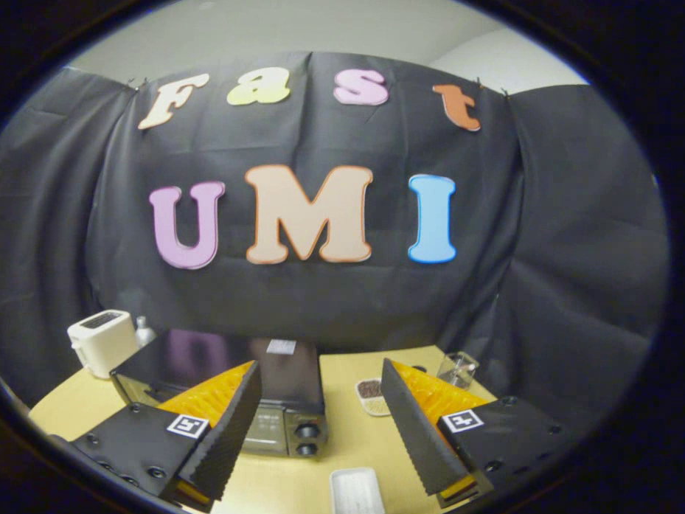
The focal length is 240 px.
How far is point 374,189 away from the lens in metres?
0.678

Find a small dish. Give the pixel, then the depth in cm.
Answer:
[370,396], 47.2 cm

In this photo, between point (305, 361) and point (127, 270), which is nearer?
point (305, 361)

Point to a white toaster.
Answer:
[103, 342]

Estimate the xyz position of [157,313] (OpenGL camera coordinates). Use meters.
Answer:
(-0.644, -0.221, -0.641)

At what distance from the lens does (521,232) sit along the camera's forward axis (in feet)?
2.427

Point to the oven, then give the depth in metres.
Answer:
(290,385), 0.283 metres

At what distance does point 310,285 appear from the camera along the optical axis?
2.269 ft

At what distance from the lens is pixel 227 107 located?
1.960 feet

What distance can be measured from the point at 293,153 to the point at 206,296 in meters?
0.563

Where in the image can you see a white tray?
(357, 494)

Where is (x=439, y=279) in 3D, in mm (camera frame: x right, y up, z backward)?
(317, -82, -744)

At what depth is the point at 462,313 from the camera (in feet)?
2.603

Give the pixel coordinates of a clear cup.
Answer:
[459,369]

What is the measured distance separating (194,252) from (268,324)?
342mm

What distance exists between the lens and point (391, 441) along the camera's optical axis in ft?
1.052

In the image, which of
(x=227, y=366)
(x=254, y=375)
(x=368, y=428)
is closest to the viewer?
(x=254, y=375)

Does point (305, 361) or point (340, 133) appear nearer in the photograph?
point (305, 361)

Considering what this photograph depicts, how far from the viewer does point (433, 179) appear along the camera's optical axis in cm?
69.4

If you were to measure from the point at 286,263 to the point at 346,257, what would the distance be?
17.4 centimetres

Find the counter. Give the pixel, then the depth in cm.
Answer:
[354, 443], 31.8 cm

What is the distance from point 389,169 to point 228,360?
68.9cm

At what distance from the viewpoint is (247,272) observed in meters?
0.664
